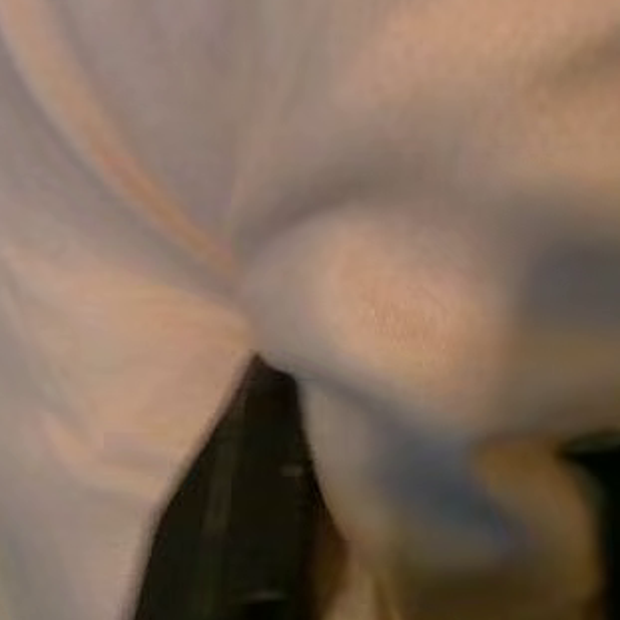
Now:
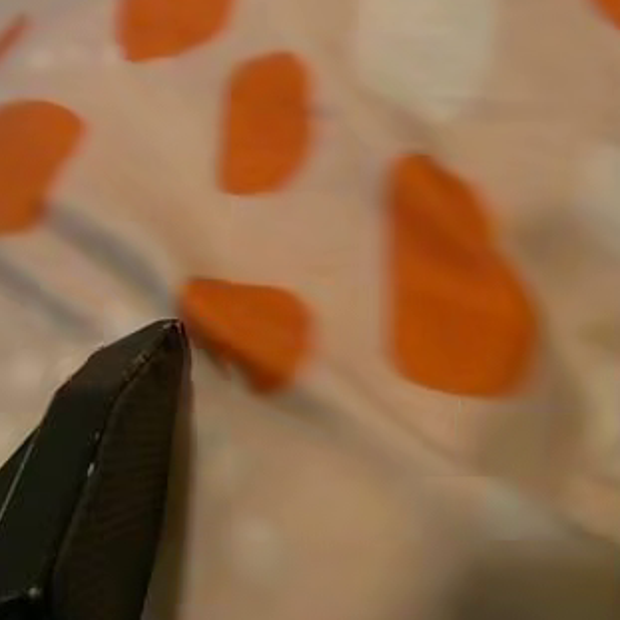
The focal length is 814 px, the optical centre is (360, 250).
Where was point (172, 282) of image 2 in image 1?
moved
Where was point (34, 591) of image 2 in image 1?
on the gripper
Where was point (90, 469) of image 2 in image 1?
on the gripper
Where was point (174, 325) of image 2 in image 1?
on the gripper
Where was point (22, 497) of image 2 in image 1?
on the gripper
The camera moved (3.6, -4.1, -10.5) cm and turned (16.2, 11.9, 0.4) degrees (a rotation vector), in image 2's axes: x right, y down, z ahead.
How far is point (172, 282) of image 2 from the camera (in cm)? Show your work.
Match in image 1: it moved, so can't triangulate
Estimated depth ≈ 11.9 cm
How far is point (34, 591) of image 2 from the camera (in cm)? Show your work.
Match in image 1: it moves with the camera, so can't triangulate
Estimated depth ≈ 6.7 cm
